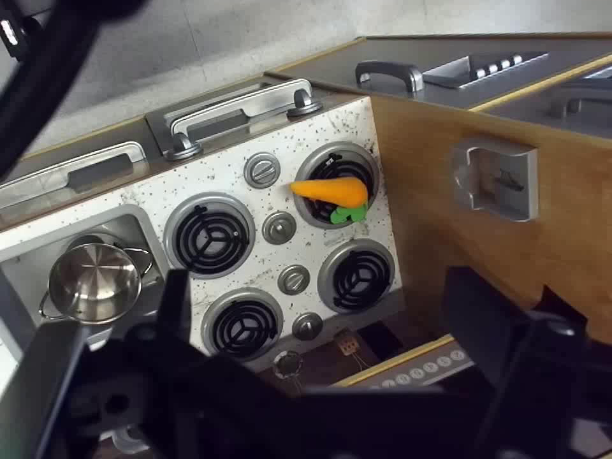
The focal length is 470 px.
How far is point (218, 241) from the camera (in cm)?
67.0
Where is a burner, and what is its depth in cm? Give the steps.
Location: (356, 275)
Endpoints: (319, 276), (394, 276)
Apparent size = 394 - 319 = 75 px
Physical size ≈ 12.2 cm
Depth = focal length · physical size / apparent size = 470 · 12.2 / 75 = 76.5 cm
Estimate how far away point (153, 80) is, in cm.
111.8
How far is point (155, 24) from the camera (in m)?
1.08
